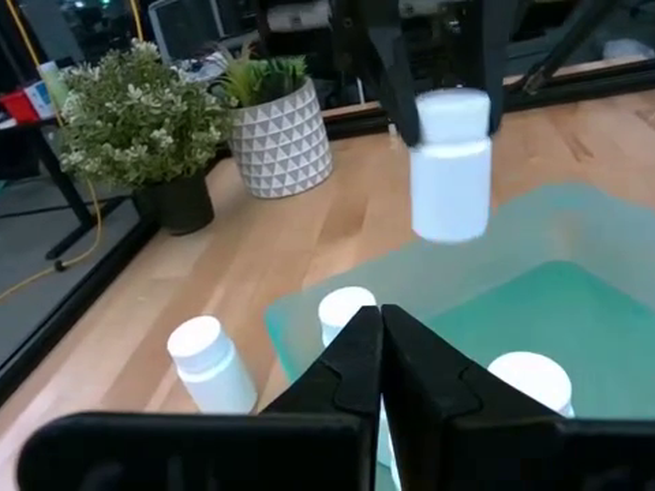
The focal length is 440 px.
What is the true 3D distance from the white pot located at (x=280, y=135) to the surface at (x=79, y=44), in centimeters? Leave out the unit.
346.3
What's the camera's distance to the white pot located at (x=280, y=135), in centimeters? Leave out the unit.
53.6
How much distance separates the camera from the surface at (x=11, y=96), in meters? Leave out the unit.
2.068
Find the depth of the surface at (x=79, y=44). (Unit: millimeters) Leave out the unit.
3209
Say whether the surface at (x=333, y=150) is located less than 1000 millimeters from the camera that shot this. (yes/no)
Yes.
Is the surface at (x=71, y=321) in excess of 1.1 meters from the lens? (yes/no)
No.
